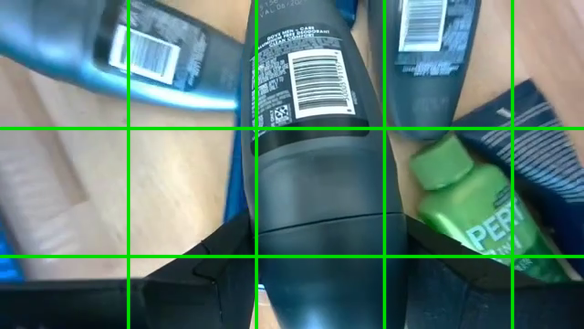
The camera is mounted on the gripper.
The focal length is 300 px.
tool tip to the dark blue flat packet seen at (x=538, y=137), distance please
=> 3.8 inches
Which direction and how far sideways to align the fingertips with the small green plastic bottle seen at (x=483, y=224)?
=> 2.5 inches right
